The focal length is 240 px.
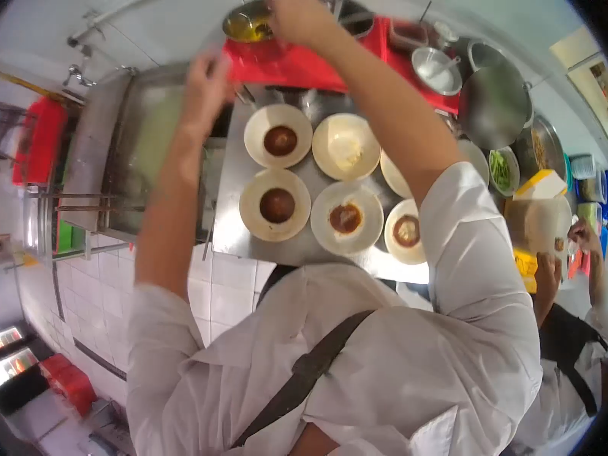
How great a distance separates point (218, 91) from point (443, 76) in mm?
446

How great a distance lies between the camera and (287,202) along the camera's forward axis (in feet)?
1.81

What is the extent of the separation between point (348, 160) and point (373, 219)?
0.15 meters

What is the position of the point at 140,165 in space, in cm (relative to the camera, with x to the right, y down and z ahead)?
(-49.7, -19.1, 56.9)

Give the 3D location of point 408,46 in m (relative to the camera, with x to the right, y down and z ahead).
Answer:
(0.222, -0.369, 0.334)

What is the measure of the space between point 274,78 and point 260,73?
0.115 feet

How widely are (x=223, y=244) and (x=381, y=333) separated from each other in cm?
80.8

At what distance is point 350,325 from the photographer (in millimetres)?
239

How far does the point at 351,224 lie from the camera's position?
536 millimetres

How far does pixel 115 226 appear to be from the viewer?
1.922 feet

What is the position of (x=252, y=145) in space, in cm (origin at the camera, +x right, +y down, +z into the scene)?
(-11.6, -19.2, 50.8)

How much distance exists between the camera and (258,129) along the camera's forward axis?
0.51 m

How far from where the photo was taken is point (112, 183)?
1.860 feet

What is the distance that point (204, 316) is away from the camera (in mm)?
1472

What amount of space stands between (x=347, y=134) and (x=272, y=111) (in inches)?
7.39

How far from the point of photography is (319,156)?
1.636 feet

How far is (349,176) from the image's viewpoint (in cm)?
52.8
